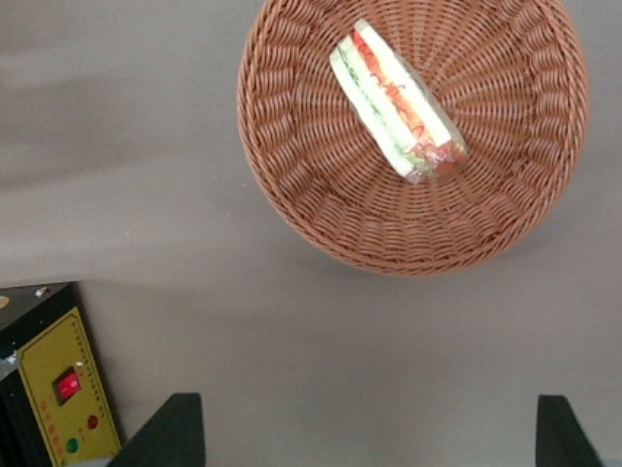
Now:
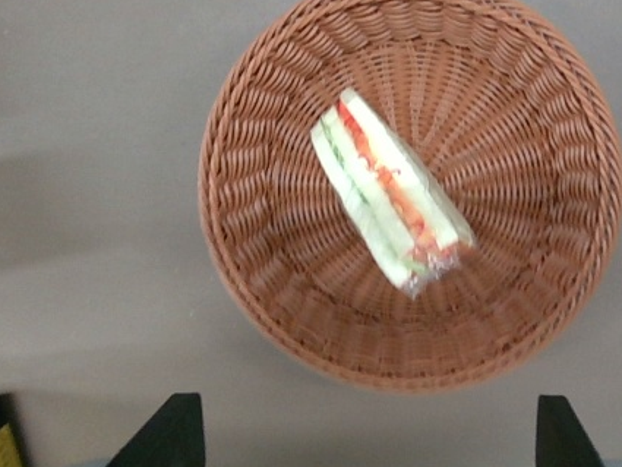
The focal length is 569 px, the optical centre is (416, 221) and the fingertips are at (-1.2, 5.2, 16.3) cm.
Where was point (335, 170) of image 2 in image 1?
[351, 87]
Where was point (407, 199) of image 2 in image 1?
[410, 108]
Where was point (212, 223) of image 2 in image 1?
[249, 132]
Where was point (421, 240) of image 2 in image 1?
[422, 140]
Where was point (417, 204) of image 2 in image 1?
[419, 112]
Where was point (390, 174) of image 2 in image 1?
[396, 89]
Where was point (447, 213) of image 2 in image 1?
[443, 122]
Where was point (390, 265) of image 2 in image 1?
[396, 160]
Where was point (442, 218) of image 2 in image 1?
[439, 125]
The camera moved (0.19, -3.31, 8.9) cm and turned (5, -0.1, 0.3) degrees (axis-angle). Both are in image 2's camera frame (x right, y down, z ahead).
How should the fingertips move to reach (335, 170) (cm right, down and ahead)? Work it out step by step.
Same point in image 1: (351, 87)
Lens distortion: small
With the camera's turn undone = (351, 87) rotated by (-5, 0.1, -0.3) degrees = (353, 139)
Shift in y = 139 - 170 = -31 px
Pixels from centre = 139 - 221 = -82 px
Depth = (focal length * move down - pixels from centre * move ahead) / shift = (569 * (-3.31) - (-82) * 8.9) / (-31) = (-1883.39 - (-729.8)) / (-31) = -1153.59 / (-31) = 37.2 cm
Right of the camera = (x - centre x) * depth / focal length = (335 - 416) * 37.2 / 569 = -5.3 cm
Down from the camera = (y - centre y) * depth / focal length = (170 - 221) * 37.2 / 569 = -3.3 cm
Offset = (right, down, depth) - fingertips = (-5.3, -3.3, 37.2) - (-1.2, 5.2, 16.3) = (-4.1, -8.5, 20.9) cm
Between the fingers? no
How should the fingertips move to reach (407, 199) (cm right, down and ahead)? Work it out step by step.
Same point in image 1: (410, 108)
Lens distortion: small
With the camera's turn undone = (410, 108) rotated by (-5, 0.1, -0.3) degrees = (411, 159)
Shift in y = 159 - 199 = -40 px
Pixels from centre = 159 - 221 = -62 px
Depth = (focal length * move down - pixels from centre * move ahead) / shift = (569 * (-3.31) - (-62) * 8.9) / (-40) = (-1883.39 - (-551.8)) / (-40) = -1331.59 / (-40) = 33.3 cm
Right of the camera = (x - centre x) * depth / focal length = (407 - 416) * 33.3 / 569 = -0.5 cm
Down from the camera = (y - centre y) * depth / focal length = (199 - 221) * 33.3 / 569 = -1.3 cm
Offset = (right, down, depth) - fingertips = (-0.5, -1.3, 33.3) - (-1.2, 5.2, 16.3) = (0.7, -6.5, 17.0) cm
Between the fingers? no
